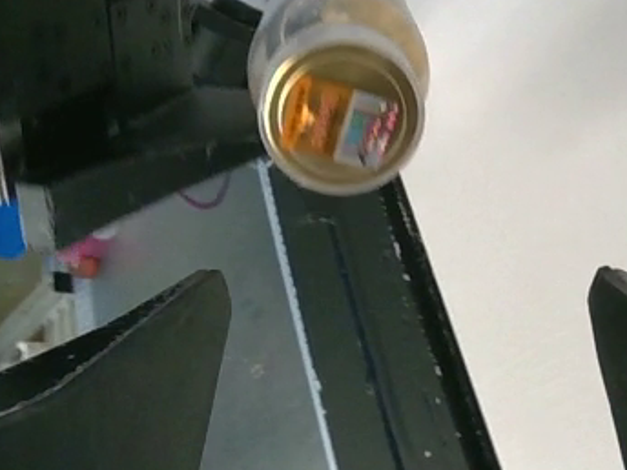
Question: In terms of distance to the camera, which is greater: pixel (143, 157) or pixel (409, 153)?
[A] pixel (409, 153)
[B] pixel (143, 157)
Answer: [B]

Question: Which is closer: pixel (287, 245), pixel (334, 62)?
[A] pixel (287, 245)
[B] pixel (334, 62)
Answer: [B]

Question: How far does the camera sit from pixel (494, 70)?
[A] 27 centimetres
[B] 52 centimetres
Answer: [B]

Question: nearer the camera? pixel (303, 153) or pixel (119, 385)
[A] pixel (303, 153)
[B] pixel (119, 385)
Answer: [B]

